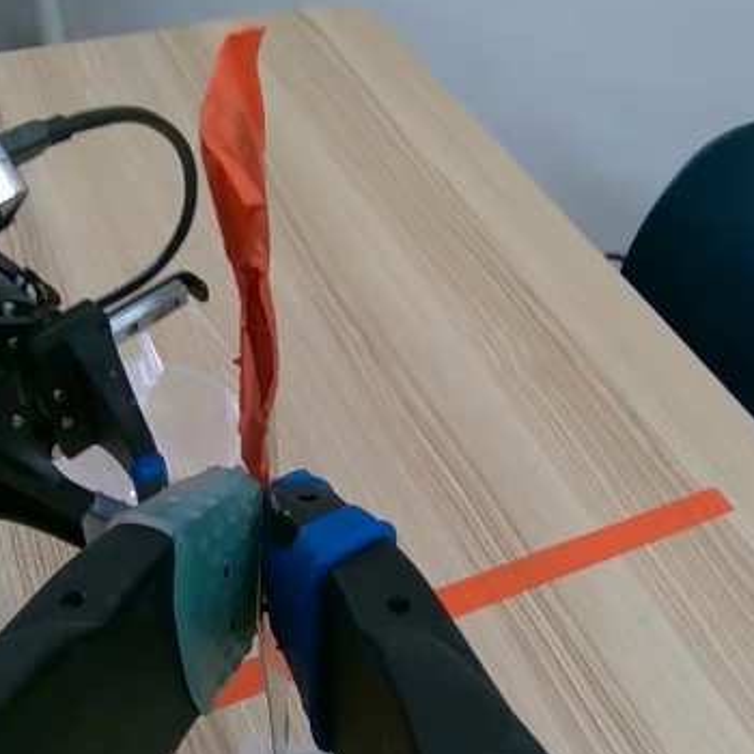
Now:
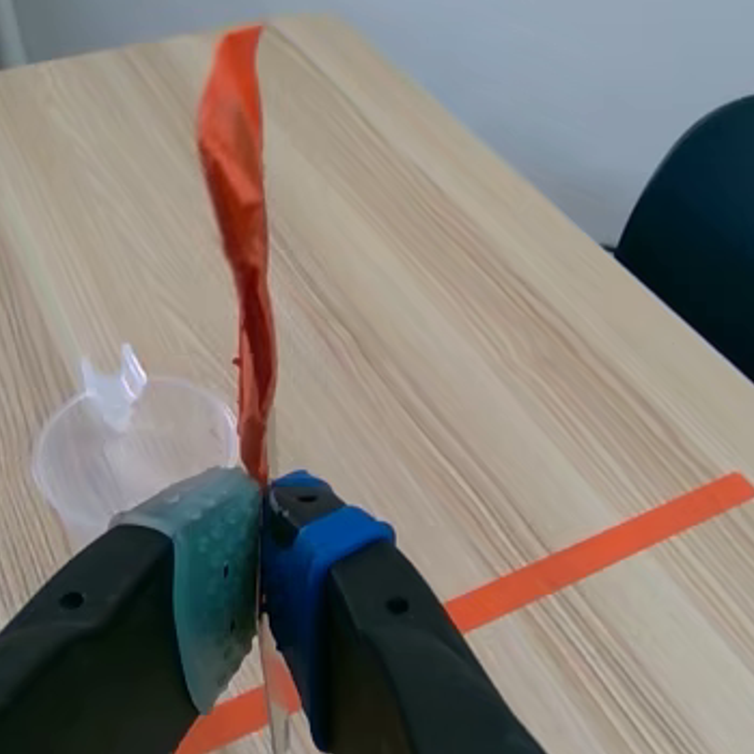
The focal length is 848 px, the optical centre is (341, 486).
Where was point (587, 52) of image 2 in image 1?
[613, 60]
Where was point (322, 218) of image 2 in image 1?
[340, 215]
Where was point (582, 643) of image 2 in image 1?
[553, 639]
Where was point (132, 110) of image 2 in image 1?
[164, 96]
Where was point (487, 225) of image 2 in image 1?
[499, 231]
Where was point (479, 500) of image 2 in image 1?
[468, 499]
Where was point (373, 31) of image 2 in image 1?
[406, 23]
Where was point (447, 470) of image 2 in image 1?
[440, 468]
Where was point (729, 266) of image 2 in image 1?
[730, 284]
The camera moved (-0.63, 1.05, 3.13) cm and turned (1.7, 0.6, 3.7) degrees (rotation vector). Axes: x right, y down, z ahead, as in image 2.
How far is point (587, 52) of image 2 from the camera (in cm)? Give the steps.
Same point in image 1: (613, 60)
Lens distortion: small
Without the rotation = (613, 60) rotated by (-1.7, -0.6, -3.7) degrees = (573, 76)
Shift in y = 76 - 52 = 24 px
Pixels from centre = 76 - 486 = -410 px
Depth = (focal length · move down - pixels from centre · move ahead) / shift = (848 · 1.05 - (-410) · 3.13) / 24 = (890.4 - (-1283.3)) / 24 = 2173.7 / 24 = 90.6 cm
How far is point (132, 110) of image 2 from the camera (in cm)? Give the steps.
Same point in image 1: (164, 96)
Lens distortion: small
Without the rotation = (164, 96) rotated by (-1.7, -0.6, -3.7) degrees = (133, 137)
Shift in y = 137 - 110 = 27 px
Pixels from centre = 137 - 486 = -349 px
Depth = (focal length · move down - pixels from centre · move ahead) / shift = (848 · 1.05 - (-349) · 3.13) / 27 = (890.4 - (-1092.37)) / 27 = 1982.77 / 27 = 73.4 cm
